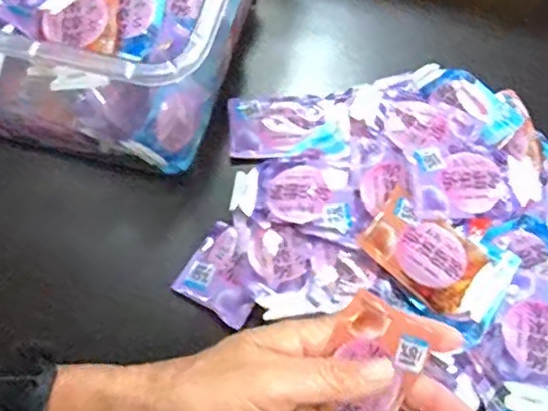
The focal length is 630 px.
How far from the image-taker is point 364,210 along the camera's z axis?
373 mm

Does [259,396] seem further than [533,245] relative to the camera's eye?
No

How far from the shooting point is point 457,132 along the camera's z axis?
39.0cm

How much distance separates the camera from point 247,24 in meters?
0.456

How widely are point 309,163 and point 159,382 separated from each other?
0.162m

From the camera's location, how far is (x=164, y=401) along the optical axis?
289 mm

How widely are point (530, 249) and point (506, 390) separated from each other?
0.274 ft

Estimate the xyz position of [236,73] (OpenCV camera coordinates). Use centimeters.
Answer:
(-2.7, -9.5, 44.2)

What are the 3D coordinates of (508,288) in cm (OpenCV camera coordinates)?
(13.3, 4.6, 36.2)

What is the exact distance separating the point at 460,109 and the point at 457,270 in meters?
0.107

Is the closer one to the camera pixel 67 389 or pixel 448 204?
pixel 67 389

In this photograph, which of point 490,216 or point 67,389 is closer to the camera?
point 67,389

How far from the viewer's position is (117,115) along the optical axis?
1.179 ft

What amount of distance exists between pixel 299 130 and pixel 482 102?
4.80 inches

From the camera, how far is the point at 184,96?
35.4 centimetres

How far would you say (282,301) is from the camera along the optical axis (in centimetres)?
35.6

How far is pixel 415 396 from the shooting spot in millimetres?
319

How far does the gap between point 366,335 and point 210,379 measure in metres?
0.079

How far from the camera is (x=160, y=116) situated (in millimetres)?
345

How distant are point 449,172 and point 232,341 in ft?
0.549

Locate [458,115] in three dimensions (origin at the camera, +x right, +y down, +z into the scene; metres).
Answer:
(0.118, -0.058, 0.397)
